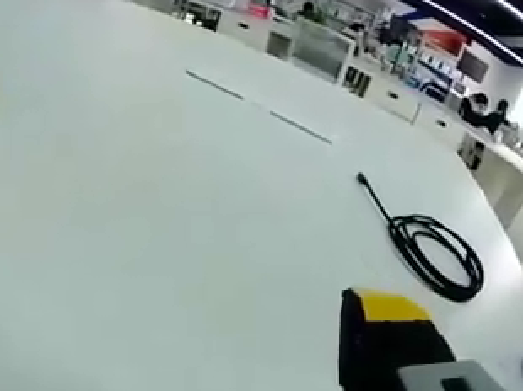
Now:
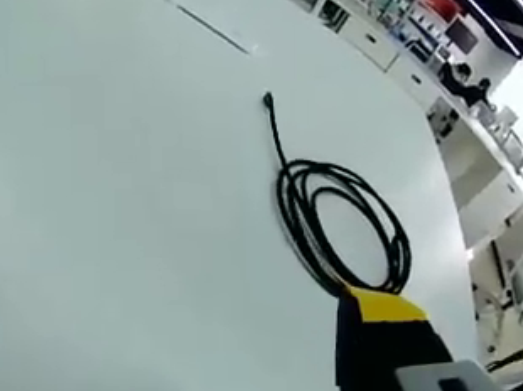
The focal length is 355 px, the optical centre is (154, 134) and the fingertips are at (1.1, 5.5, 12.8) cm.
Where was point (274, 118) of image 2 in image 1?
[372, 191]
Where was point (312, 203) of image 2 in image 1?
[415, 244]
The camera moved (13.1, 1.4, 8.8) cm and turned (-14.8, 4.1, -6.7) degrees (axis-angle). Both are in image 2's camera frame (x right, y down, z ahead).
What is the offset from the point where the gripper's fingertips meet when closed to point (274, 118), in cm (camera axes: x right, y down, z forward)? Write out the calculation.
In image 1: (372, 191)
Lens distortion: too large to triangulate
Depth ≈ 32.8 cm
Right of the camera ≈ 11.5 cm
Down from the camera ≈ -1.5 cm
Offset = (right, down, depth) - fingertips = (11.5, -1.5, 32.8) - (1.1, 5.5, 12.8) = (10.4, -7.0, 20.0) cm
Between the fingers? no
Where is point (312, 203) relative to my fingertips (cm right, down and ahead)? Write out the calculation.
In image 1: (415, 244)
Lens distortion: too large to triangulate
Depth ≈ 26.2 cm
Right of the camera ≈ 12.7 cm
Down from the camera ≈ 5.6 cm
Offset = (right, down, depth) - fingertips = (12.7, 5.6, 26.2) - (1.1, 5.5, 12.8) = (11.6, 0.1, 13.4) cm
Between the fingers? no
